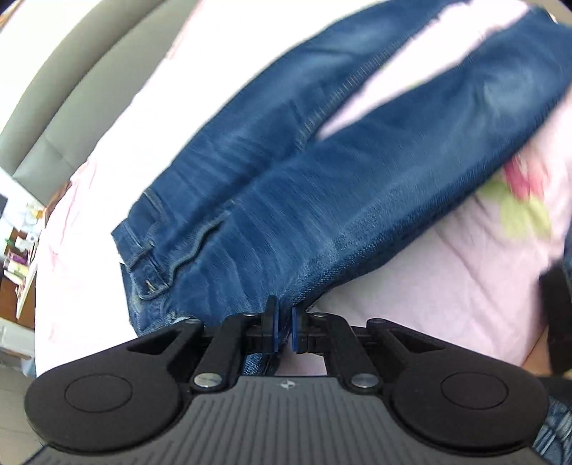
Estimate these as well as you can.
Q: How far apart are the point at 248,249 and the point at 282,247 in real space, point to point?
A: 4 cm
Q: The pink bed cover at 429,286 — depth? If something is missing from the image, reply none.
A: 19 cm
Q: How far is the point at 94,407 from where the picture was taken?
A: 4 cm
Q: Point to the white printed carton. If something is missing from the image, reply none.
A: none
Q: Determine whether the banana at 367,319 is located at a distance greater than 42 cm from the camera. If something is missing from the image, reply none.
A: none
